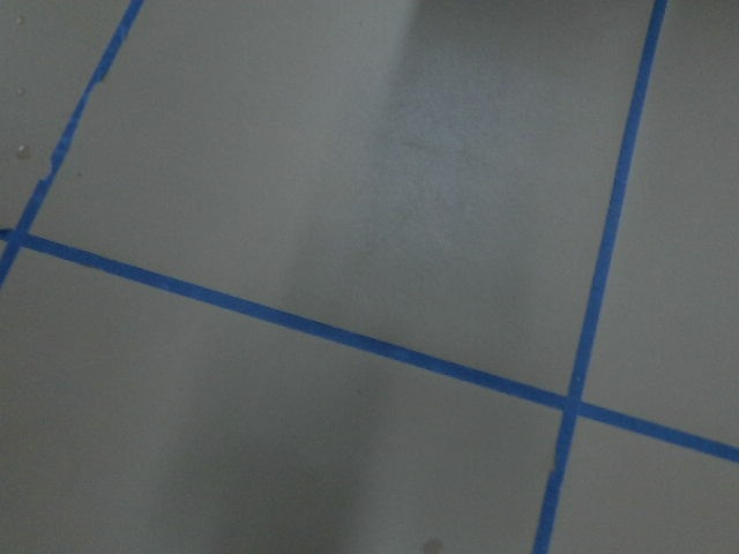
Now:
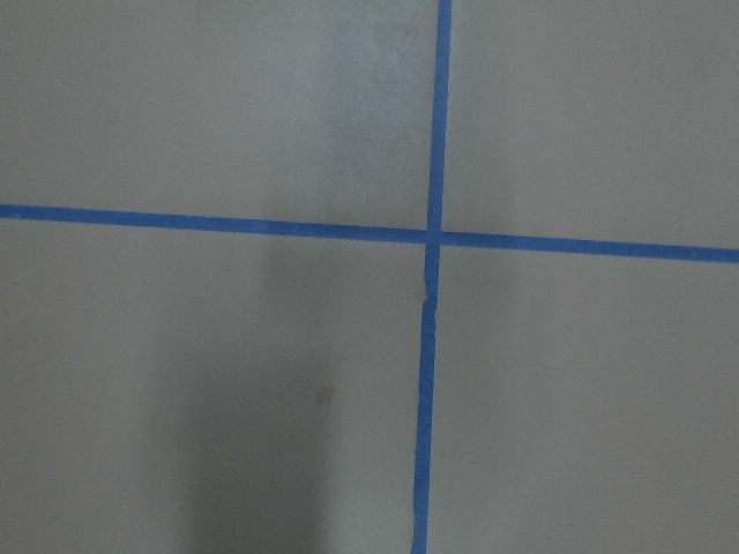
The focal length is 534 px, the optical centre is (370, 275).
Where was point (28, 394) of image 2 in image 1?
[132, 470]
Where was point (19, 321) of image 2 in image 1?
[141, 391]
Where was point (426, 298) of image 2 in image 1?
[554, 468]
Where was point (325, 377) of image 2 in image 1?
[435, 528]
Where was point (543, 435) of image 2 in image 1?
out of view
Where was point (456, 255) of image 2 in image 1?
[593, 430]
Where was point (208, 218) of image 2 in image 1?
[351, 331]
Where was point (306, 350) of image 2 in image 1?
[421, 493]
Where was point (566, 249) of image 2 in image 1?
[704, 451]
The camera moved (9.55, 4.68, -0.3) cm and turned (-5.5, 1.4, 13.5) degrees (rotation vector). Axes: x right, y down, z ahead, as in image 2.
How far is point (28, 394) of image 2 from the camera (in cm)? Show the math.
In image 1: (132, 470)
Lens distortion: small
Corrected for the turn = (132, 470) rotated by (5.5, -1.4, -13.5) degrees = (170, 466)
Disparity in x = 170 − 28 = 142 px
Pixels from centre = 170 − 370 = -200 px
Depth = (focal length × move right − pixels from centre × move ahead) ÷ disparity = (534 × 9.55 − (-200) × (-0.3)) ÷ 142 = (5099.7 − 60) ÷ 142 = 5039.7 ÷ 142 = 35.5 cm
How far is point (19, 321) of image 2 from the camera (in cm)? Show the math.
In image 1: (141, 391)
Lens distortion: small
Corrected for the turn = (141, 391) rotated by (5.5, -1.4, -13.5) degrees = (158, 390)
Disparity in x = 158 − 19 = 139 px
Pixels from centre = 158 − 370 = -212 px
Depth = (focal length × move right − pixels from centre × move ahead) ÷ disparity = (534 × 9.55 − (-212) × (-0.3)) ÷ 139 = (5099.7 − 63.6) ÷ 139 = 5036.1 ÷ 139 = 36.2 cm
